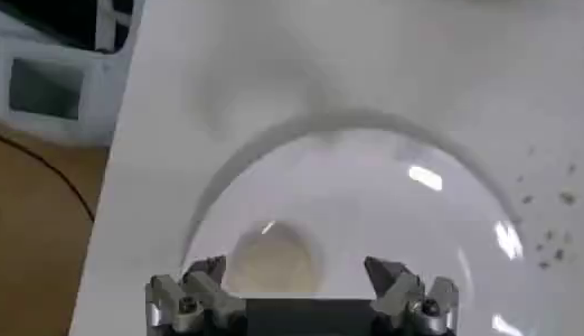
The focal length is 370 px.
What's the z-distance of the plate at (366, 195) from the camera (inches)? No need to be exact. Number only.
14

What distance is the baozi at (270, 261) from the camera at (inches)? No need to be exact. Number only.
13

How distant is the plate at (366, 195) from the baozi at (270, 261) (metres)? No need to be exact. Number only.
0.11

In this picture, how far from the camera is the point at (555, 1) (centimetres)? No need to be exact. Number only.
39

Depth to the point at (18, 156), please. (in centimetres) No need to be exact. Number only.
109

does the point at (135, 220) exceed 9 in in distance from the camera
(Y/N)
Y.

